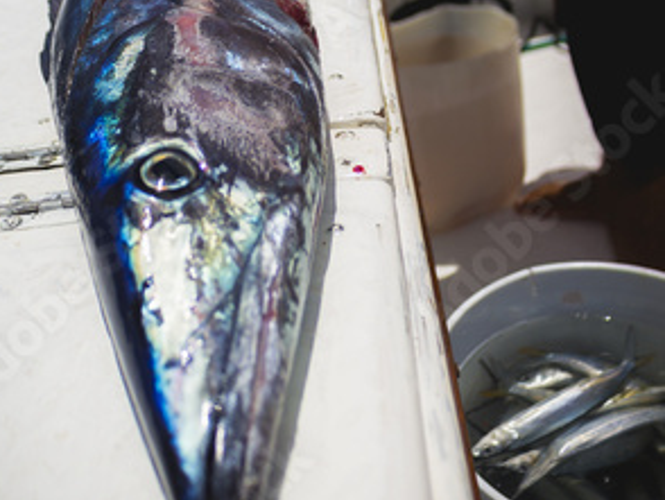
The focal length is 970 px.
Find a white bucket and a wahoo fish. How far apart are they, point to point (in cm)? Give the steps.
White bucket: at (462, 109), depth: about 124.4 cm
Wahoo fish: at (193, 170), depth: about 69.6 cm
Offset across the image: about 29.6 cm
Depth offset = 124.4 - 69.6 = 54.8 cm
Total distance = sqrt(offset across the image^2 + depth offset^2) = sqrt(29.6^2 + 54.8^2) = 62.3 cm
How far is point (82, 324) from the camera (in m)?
0.723
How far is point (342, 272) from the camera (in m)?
0.715
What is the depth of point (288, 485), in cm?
62.1
